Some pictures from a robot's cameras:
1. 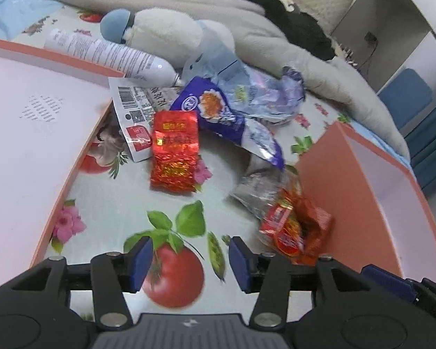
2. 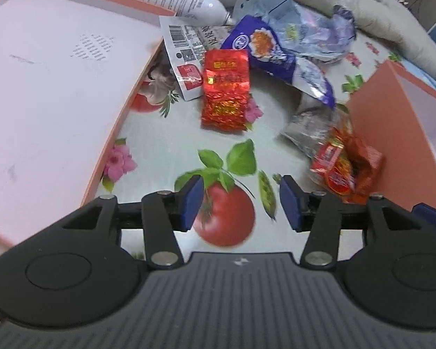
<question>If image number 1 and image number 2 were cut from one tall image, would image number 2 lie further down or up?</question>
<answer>down</answer>
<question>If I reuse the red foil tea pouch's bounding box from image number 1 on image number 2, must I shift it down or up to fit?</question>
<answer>up</answer>
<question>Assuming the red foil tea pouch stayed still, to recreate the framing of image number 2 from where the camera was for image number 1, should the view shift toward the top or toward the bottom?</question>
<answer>toward the bottom</answer>
